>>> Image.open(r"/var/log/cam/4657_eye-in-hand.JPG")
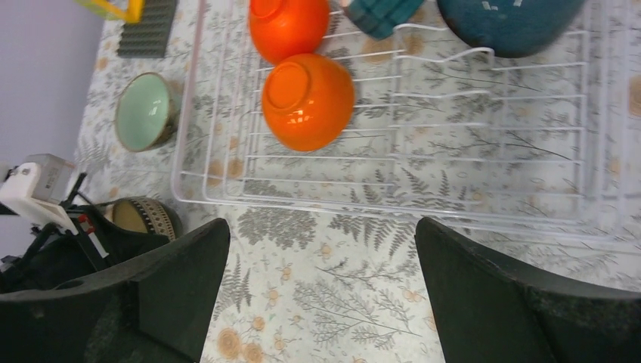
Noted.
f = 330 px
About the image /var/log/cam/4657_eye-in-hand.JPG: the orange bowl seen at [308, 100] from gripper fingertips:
22 cm
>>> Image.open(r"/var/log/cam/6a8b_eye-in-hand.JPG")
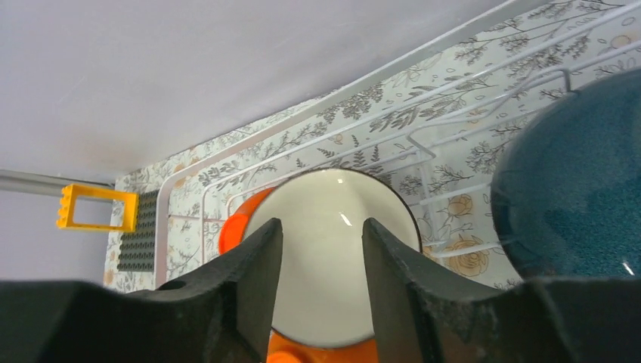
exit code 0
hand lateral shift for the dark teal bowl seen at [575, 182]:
9 cm right
